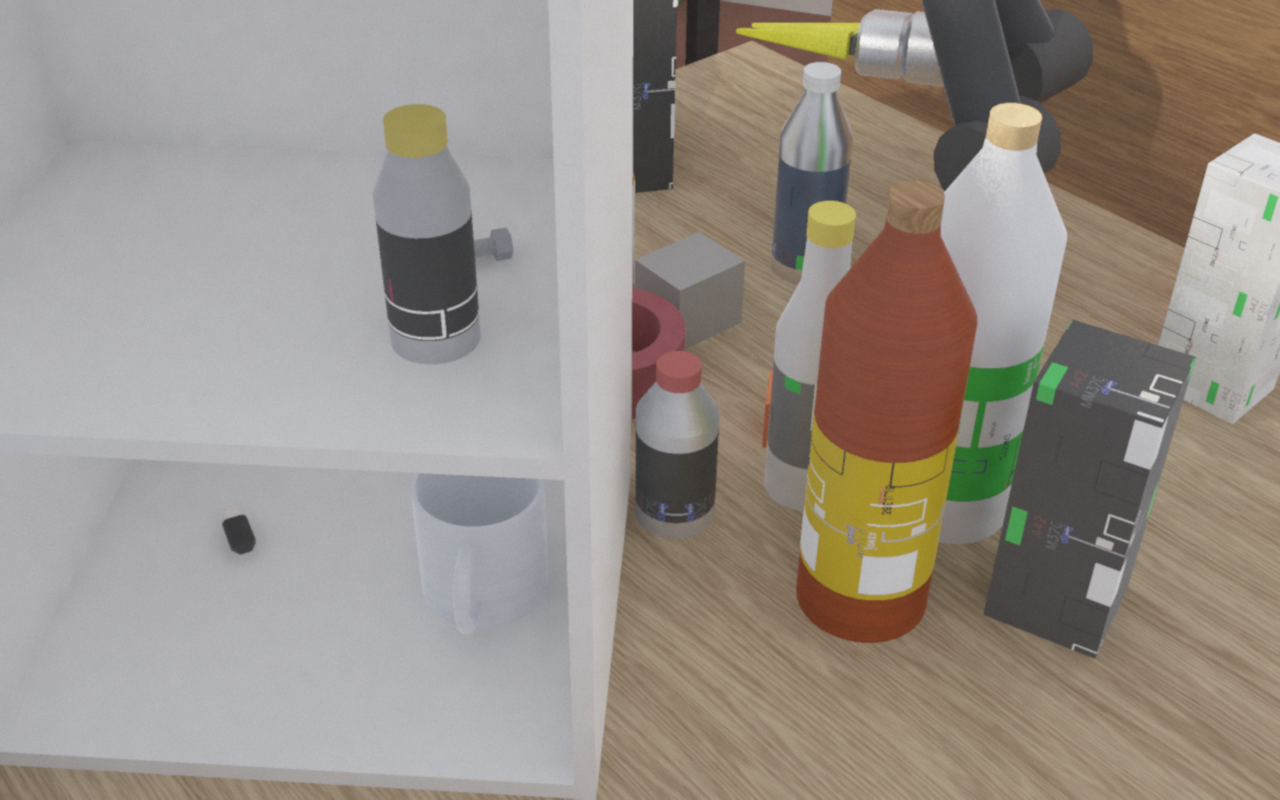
**how far apart the bottle seen at (676, 450) and pixel (1250, 332)
(A) 77.3cm (B) 228.0cm (C) 132.8cm (D) 45.0cm**
D

**how far apart the block seen at (696, 284) and the box seen at (1085, 484)
(A) 40.1cm (B) 72.5cm**
A

**how far apart pixel (1239, 324) and pixel (1044, 57)
(A) 15.0cm (B) 7.3cm (C) 3.6cm (D) 30.9cm**
D

**how far apart pixel (925, 87) and pixel (1150, 363)
(A) 89.3cm (B) 194.9cm (C) 18.7cm (D) 40.9cm**
A

**how far apart pixel (852, 359) and pixel (466, 680)
(A) 86.9cm (B) 144.6cm (C) 52.2cm (D) 31.4cm**
D

